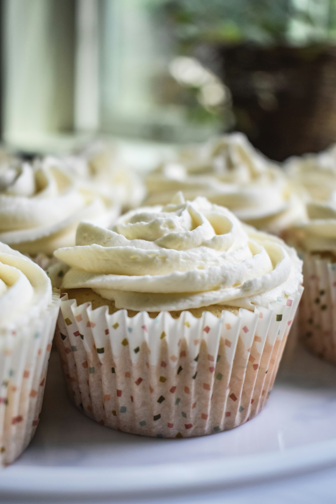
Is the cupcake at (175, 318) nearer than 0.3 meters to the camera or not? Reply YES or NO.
YES
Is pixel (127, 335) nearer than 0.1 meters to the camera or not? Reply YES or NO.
NO
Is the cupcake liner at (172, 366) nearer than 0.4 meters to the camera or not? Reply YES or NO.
YES
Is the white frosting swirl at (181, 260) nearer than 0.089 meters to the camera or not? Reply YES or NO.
NO
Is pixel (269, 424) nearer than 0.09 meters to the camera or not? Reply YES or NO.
NO
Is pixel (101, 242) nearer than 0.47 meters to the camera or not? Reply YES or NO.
YES
